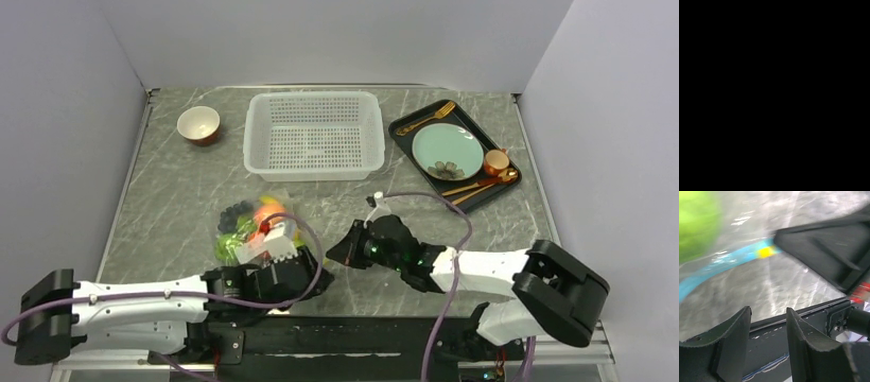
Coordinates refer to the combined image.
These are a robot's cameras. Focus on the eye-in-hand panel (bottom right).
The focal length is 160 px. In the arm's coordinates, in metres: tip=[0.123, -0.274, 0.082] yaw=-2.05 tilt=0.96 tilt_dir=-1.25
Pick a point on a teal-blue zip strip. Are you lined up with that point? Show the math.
Teal-blue zip strip: pixel (705, 273)
Spot straight below the gripper: (728, 294)
Gap right in the image: about -0.025 m
Gap up in the image: about 0.027 m
Image right, in the arm's axes = (cos(yaw), sin(yaw)) = (cos(-2.05), sin(-2.05)) = (-0.461, -0.887)
Image up, in the arm's axes = (-sin(yaw), cos(yaw)) = (0.887, -0.461)
Move = gap right * image right + gap up * image up = -0.025 * (-0.461, -0.887) + 0.027 * (0.887, -0.461) = (0.035, 0.010) m
Target = tip + move = (0.123, -0.274) + (0.035, 0.010) = (0.158, -0.264) m
Distance to move = sqrt(0.035^2 + 0.010^2) = 0.036 m
Lined up (within 0.02 m)? 0.036 >= 0.02, so no
